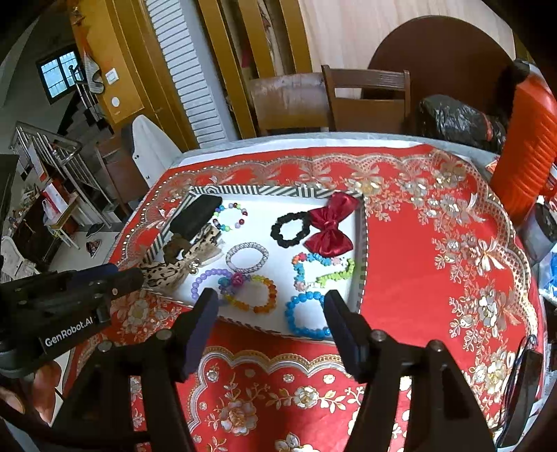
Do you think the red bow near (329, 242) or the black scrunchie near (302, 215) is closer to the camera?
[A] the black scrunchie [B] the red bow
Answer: B
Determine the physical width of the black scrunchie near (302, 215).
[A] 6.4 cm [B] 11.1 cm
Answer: A
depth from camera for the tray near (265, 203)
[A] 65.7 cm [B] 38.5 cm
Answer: B
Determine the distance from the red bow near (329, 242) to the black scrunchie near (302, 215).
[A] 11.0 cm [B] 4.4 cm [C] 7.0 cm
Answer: C
